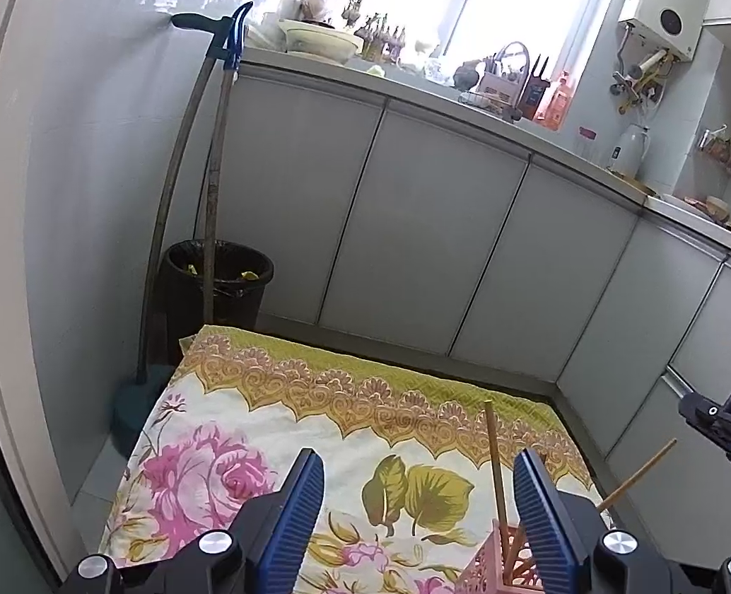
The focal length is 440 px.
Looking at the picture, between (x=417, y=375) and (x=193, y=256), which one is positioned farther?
(x=193, y=256)

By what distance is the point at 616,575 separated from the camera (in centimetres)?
6.2

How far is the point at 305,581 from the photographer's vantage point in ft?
1.061

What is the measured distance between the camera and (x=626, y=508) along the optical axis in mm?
859

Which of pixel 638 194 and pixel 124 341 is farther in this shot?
pixel 638 194

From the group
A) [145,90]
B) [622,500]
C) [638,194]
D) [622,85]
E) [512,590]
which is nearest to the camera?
[512,590]

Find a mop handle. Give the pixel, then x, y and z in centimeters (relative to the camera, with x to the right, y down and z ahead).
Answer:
[211, 172], at (-25.2, -20.5, 65.8)

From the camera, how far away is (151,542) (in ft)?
1.014

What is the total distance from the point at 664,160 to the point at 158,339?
1.816 meters

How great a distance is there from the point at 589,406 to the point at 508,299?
0.407m

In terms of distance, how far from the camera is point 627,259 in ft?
3.733

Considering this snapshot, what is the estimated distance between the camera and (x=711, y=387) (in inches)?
28.35

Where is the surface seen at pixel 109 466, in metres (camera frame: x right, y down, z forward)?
(-0.513, 0.306, 0.702)

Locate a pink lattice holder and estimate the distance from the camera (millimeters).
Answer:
(497, 585), 261 millimeters

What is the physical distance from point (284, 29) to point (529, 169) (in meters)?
0.810

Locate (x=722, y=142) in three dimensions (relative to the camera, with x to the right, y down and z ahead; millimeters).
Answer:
(1256, -625, 1118)

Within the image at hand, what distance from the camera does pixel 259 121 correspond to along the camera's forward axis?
1.012 m

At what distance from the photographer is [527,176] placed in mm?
1079

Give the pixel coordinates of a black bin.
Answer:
(218, 292)

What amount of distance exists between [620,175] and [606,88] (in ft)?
1.318

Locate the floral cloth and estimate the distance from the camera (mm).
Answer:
(225, 476), 404 mm
